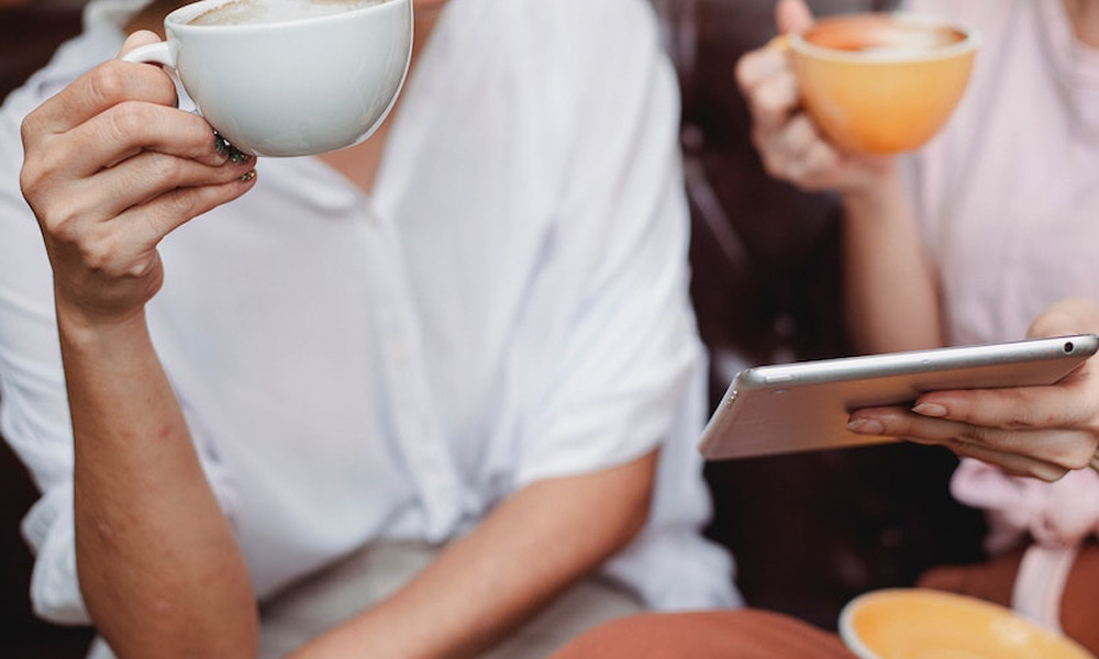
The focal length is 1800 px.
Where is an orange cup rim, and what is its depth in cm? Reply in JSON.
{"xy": [887, 56], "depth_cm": 98.2}
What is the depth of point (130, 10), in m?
0.98
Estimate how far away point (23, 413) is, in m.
0.97
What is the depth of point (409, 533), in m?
1.14
